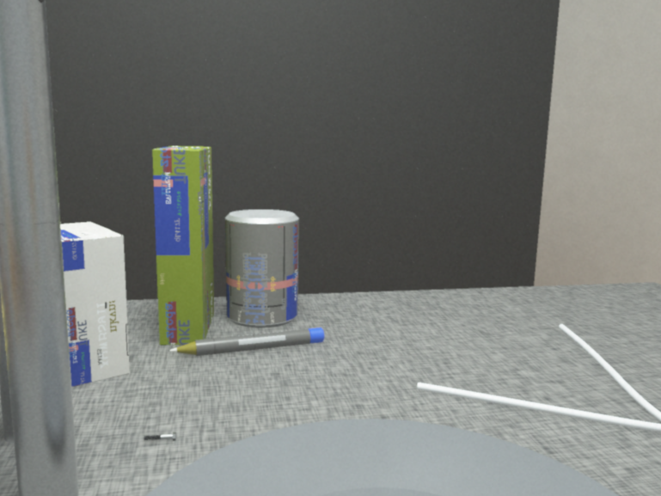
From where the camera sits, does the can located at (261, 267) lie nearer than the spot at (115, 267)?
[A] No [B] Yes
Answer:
[A]
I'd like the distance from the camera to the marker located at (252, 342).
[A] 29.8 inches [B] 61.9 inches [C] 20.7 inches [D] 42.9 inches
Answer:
[C]
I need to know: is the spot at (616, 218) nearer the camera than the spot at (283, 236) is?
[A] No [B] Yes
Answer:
[A]
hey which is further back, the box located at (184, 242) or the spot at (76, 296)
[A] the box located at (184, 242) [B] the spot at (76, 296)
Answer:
[A]
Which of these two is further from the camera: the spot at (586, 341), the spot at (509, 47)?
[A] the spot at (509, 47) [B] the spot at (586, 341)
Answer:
[A]
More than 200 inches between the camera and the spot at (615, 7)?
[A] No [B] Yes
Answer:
[A]
